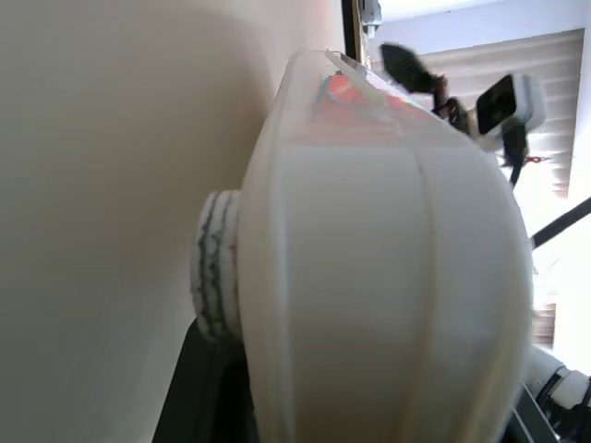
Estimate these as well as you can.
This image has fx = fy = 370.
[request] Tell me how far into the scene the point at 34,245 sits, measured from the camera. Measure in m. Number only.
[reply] 0.078
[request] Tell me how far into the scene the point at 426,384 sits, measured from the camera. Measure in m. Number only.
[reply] 0.060
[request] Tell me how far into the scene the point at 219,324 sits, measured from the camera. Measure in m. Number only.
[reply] 0.063
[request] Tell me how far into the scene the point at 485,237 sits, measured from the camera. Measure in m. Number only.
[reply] 0.062
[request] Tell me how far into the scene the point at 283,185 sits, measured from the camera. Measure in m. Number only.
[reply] 0.061
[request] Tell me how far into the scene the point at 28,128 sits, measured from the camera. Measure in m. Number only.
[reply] 0.075
